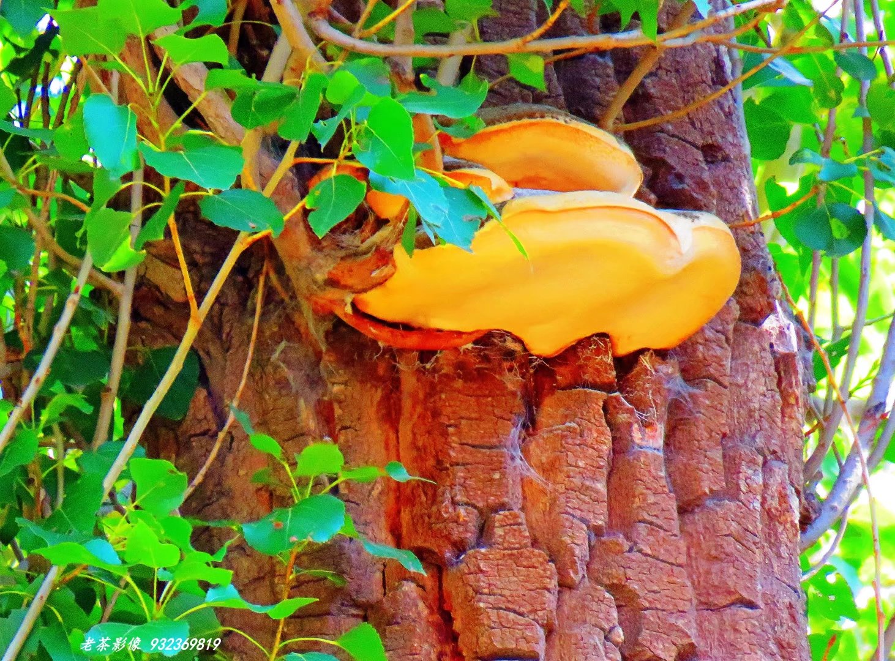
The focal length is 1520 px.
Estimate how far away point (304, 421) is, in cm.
105.8
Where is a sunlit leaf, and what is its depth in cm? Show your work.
Location: (296, 524)
Opposite edges: (246, 541), (344, 509)
Size in pixels = sqrt((344 - 246)**2 + (541 - 509)**2) = 103 px
Physical size ~ 6.0 cm
Depth = focal length * physical size / size in pixels = 1520 * 6.0 / 103 = 88.5 cm
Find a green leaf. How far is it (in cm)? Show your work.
Location: (242, 604)
Opposite edges: (205, 597), (315, 601)
Size in pixels = sqrt((315 - 205)**2 + (601 - 597)**2) = 110 px
Physical size ~ 6.1 cm
Depth = focal length * physical size / size in pixels = 1520 * 6.1 / 110 = 84.3 cm
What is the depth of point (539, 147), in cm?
100.1
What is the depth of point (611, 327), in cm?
106.3
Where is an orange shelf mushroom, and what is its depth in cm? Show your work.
Location: (569, 273)
Opposite edges: (354, 300), (737, 263)
Size in pixels = sqrt((737 - 354)**2 + (300 - 263)**2) = 385 px
Physical size ~ 25.3 cm
Depth = focal length * physical size / size in pixels = 1520 * 25.3 / 385 = 99.9 cm
